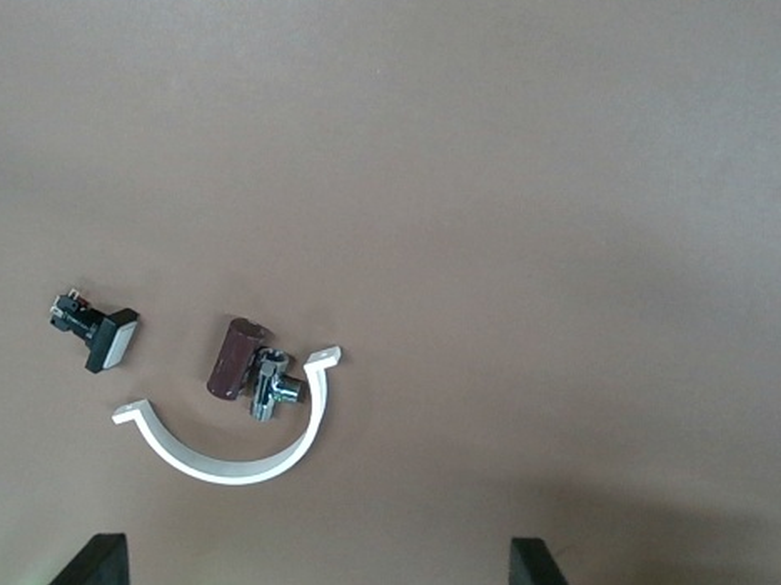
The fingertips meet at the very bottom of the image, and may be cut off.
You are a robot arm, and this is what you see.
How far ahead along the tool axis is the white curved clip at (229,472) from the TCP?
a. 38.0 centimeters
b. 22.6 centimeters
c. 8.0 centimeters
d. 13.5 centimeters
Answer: a
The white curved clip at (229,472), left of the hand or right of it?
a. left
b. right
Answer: a
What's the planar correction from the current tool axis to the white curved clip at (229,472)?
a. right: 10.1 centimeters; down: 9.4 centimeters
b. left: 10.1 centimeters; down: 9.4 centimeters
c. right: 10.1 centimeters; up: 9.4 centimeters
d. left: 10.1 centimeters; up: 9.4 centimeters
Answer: b
